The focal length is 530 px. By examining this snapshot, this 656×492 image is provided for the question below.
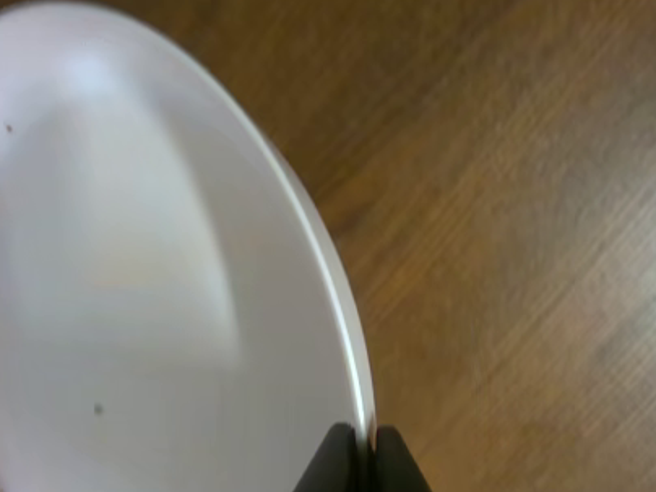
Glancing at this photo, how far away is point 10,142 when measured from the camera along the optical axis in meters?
0.146

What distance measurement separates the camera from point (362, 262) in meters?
0.194

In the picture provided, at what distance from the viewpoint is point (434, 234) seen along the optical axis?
18.9cm

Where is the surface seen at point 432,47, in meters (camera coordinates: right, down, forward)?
(0.037, -0.070, 0.185)

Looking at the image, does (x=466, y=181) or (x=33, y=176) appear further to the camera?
(x=466, y=181)

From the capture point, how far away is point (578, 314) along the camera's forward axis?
0.602ft

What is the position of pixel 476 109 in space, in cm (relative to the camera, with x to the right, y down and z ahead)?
(5.3, -4.8, 18.4)

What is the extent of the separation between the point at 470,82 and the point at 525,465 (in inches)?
5.59

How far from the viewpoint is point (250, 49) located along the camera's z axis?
0.195m

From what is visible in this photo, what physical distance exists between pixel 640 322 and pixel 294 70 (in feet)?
0.505

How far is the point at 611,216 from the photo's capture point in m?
0.180

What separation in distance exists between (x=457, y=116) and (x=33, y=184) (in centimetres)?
13.4

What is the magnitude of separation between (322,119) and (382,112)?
2.2 centimetres

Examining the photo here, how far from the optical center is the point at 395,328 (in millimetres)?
194

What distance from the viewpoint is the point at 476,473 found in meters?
0.193

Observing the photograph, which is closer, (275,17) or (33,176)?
(33,176)

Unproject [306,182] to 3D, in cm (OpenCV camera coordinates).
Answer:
(-0.8, -2.3, 19.5)

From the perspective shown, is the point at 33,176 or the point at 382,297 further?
the point at 382,297

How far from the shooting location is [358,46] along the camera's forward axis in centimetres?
18.9

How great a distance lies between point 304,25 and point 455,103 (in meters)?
0.061
